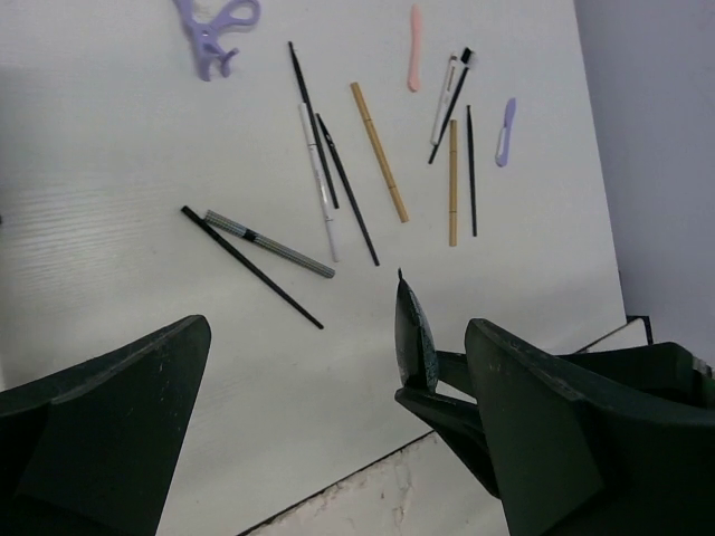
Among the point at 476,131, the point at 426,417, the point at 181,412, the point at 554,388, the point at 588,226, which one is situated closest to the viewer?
the point at 554,388

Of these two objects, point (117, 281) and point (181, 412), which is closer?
point (181, 412)

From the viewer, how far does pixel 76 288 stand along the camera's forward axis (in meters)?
0.30

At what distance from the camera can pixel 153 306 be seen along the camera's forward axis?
1.087 feet

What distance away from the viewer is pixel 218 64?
1.209ft

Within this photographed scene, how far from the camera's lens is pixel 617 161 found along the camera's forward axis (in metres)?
0.73

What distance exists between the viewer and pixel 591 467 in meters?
0.07

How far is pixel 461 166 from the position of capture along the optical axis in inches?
20.64

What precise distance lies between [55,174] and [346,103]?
0.868 feet

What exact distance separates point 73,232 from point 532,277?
0.52m

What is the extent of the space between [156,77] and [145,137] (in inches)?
1.99

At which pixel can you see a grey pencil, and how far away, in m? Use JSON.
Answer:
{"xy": [268, 243], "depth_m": 0.376}

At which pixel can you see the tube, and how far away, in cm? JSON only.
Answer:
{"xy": [416, 335], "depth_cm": 20.7}

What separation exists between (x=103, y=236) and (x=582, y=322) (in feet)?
2.06

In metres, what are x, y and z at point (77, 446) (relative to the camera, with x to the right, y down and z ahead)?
(-0.051, 0.032, 0.080)

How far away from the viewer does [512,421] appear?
0.11 meters

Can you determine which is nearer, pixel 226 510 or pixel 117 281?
pixel 117 281

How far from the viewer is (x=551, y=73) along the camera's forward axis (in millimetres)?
639

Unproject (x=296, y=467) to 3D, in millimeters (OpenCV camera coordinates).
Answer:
(-50, 172, 387)
